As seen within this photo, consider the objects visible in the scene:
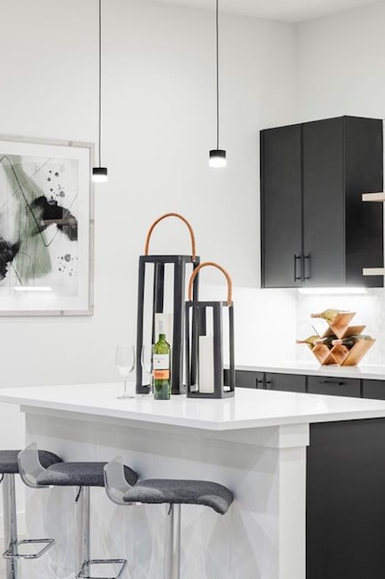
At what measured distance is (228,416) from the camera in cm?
366

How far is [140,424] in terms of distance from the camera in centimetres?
428

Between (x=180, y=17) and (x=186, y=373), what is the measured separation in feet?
10.5

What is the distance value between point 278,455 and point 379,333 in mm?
2990

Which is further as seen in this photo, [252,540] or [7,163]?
[7,163]

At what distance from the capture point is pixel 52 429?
4.89 m

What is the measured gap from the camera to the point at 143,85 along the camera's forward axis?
6.64 m

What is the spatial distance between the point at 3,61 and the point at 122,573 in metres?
3.05

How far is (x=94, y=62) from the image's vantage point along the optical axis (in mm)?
6436

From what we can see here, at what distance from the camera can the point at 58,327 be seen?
627 cm

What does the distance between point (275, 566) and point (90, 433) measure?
4.06ft

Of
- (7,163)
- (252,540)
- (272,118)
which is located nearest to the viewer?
(252,540)

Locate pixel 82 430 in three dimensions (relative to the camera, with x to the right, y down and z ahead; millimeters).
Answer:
(-475, 608, 4707)

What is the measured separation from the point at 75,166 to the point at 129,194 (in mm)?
405

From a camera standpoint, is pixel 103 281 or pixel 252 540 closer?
pixel 252 540

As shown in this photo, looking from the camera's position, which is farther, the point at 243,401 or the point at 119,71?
the point at 119,71

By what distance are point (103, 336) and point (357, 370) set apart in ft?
5.00

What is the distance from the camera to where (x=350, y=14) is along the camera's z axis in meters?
6.82

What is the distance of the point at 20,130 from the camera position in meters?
6.16

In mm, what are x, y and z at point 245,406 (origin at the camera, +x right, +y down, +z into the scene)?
(197, 434, 4005)

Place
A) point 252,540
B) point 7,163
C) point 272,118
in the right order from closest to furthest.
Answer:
point 252,540 < point 7,163 < point 272,118

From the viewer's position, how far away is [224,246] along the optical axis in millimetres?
6953

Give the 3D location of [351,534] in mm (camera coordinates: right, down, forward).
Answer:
(578, 889, 3915)
